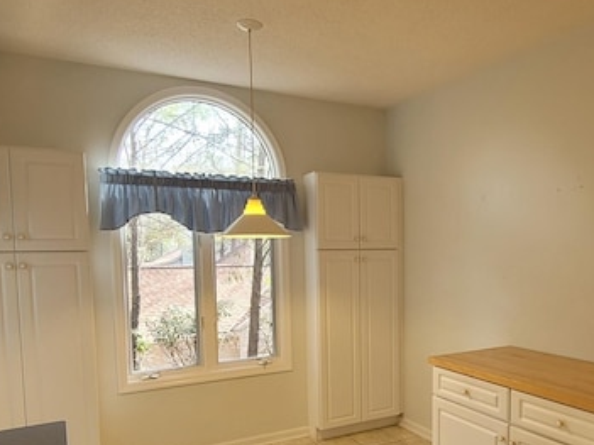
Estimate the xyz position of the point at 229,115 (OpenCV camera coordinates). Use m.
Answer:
(-0.49, -0.78, 4.19)

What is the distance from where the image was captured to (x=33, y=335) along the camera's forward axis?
3.19 metres

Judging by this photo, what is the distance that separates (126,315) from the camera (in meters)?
3.68

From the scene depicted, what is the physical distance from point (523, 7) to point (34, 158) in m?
2.78

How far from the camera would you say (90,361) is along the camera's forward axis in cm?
328

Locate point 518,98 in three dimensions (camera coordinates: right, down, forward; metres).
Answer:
(1.39, -0.76, 3.27)

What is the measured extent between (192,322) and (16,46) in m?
2.01

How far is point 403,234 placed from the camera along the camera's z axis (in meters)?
4.33

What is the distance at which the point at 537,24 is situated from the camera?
2894 mm

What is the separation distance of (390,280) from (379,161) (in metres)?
1.06

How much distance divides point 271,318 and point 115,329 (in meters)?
1.15

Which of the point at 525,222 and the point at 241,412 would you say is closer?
the point at 525,222

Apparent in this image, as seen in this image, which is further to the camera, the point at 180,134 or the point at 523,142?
the point at 180,134

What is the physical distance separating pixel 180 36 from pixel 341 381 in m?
2.63

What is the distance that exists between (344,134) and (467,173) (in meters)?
1.20

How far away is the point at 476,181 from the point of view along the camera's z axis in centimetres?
359

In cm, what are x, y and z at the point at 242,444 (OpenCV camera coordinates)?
(-41, 172, 393)

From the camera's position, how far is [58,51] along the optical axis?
3511mm

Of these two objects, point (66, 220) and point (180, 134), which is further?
point (180, 134)

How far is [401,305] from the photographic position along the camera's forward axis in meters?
4.30

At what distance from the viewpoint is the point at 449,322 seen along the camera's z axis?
3.76 meters
